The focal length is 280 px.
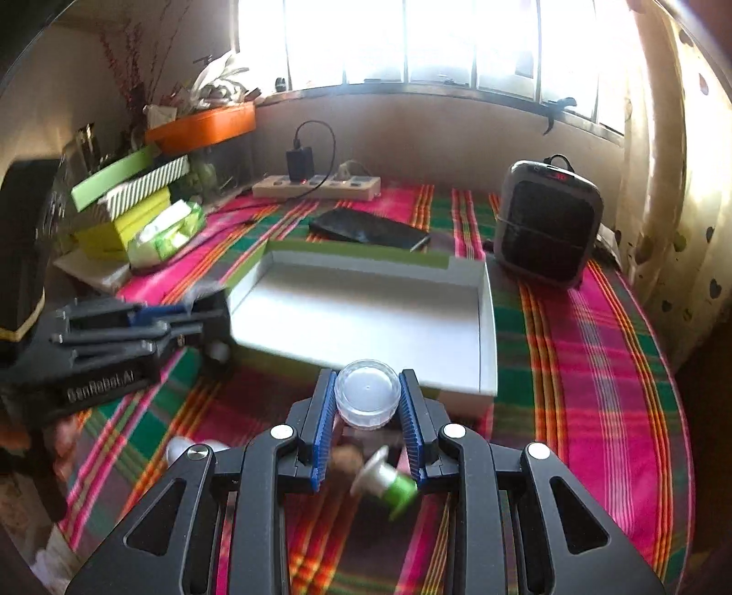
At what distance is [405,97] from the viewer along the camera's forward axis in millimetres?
459

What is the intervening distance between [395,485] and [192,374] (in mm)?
193

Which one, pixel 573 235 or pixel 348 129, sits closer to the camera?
pixel 573 235

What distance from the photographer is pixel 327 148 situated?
57.2 centimetres

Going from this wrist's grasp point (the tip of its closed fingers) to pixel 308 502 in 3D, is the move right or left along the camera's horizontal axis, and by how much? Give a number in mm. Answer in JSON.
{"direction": "left", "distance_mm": 36}

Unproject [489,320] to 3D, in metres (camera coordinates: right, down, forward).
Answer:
(0.103, 0.011, 0.216)

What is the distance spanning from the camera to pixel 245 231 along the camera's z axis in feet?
1.33

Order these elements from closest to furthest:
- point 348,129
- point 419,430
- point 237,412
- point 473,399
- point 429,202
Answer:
1. point 419,430
2. point 473,399
3. point 237,412
4. point 429,202
5. point 348,129

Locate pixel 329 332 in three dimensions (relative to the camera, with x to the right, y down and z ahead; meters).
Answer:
(-0.030, 0.022, 0.244)

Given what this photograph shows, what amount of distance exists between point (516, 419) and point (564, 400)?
52 mm

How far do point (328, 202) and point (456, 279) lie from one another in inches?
11.78

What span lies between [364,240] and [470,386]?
0.711 ft

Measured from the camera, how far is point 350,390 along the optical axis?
11.1 cm

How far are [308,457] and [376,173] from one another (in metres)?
0.61

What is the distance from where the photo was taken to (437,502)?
138 mm

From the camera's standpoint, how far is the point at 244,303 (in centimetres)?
27.4

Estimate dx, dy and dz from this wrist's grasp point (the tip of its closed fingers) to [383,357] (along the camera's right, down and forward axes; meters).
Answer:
(0.014, 0.004, 0.093)

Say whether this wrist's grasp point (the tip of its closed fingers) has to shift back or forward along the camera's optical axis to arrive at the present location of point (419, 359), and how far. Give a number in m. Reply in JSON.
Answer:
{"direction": "forward", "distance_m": 0.090}

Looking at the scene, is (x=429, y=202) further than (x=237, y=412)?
Yes

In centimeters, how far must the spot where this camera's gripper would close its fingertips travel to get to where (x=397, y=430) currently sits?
6.4

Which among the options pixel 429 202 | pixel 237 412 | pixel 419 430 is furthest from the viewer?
pixel 429 202

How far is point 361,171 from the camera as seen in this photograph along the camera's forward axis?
0.54 metres

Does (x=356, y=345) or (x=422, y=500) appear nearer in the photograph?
(x=422, y=500)

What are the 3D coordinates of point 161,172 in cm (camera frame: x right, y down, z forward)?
(-37.6, -24.9, 37.7)

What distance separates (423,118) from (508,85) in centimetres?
20.8

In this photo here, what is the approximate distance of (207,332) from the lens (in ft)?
0.49

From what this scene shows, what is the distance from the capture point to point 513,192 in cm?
24.8
